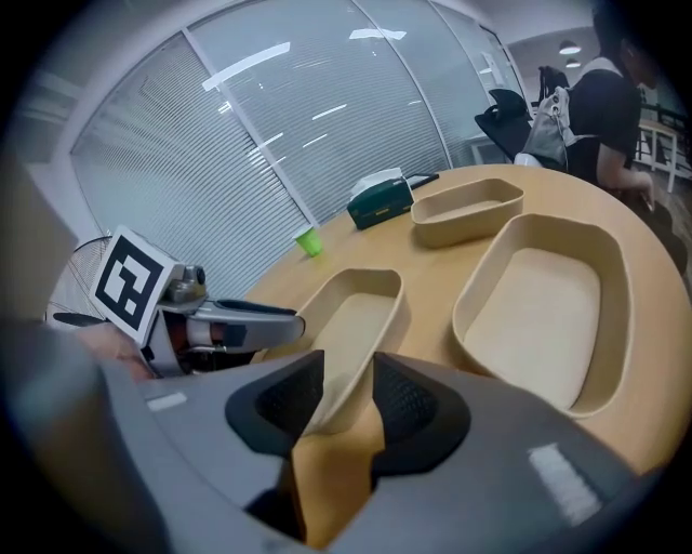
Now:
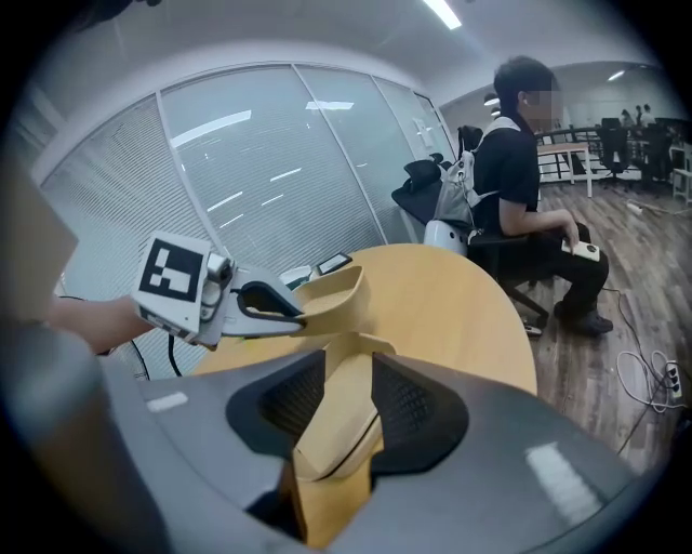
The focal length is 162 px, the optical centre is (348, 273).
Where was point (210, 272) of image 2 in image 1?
moved
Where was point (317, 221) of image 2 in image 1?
[385, 149]
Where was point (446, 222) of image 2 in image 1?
[535, 157]
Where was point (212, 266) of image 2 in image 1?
moved
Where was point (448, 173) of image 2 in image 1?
[541, 106]
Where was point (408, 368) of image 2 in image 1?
on the gripper
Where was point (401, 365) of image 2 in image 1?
on the gripper
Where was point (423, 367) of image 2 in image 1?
on the gripper
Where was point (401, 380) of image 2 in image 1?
on the gripper
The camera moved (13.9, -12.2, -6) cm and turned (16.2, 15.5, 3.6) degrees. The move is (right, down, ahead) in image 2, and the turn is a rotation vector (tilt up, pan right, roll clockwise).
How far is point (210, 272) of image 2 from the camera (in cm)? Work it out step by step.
Match in image 1: it moved, so can't triangulate
Depth by eye ≈ 13.2 cm
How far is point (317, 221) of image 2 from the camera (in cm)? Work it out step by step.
Match in image 1: (385, 149)
Lens distortion: too large to triangulate
Depth by eye ≈ 107.3 cm
